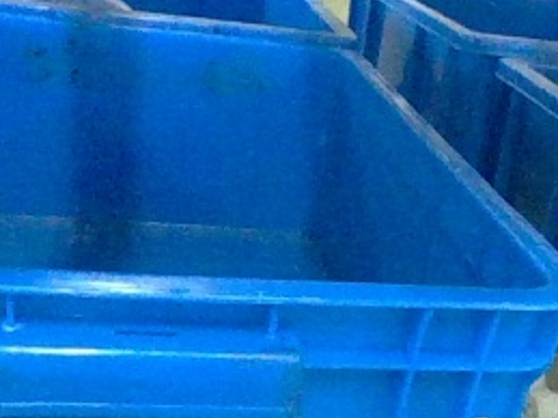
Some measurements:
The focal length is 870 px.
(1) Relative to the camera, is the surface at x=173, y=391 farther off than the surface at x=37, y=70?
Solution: No.
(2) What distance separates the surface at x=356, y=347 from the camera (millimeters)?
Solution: ~293 mm.
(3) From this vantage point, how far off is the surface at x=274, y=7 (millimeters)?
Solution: ~991 mm.
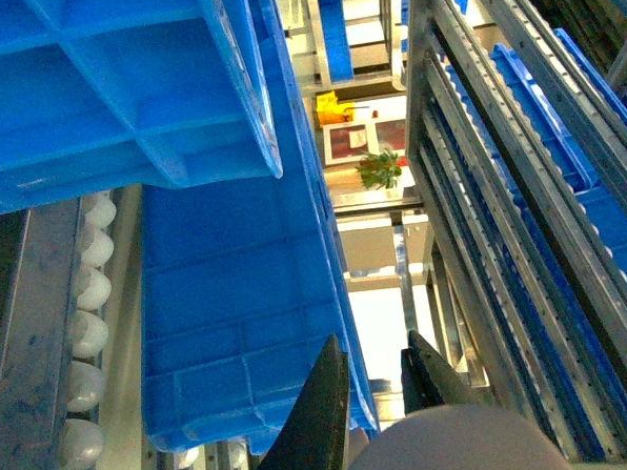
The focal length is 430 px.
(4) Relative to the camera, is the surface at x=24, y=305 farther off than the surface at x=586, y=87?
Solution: No.
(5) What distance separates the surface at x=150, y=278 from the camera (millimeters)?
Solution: ~355 mm.
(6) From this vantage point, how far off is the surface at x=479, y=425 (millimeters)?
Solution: ~63 mm.
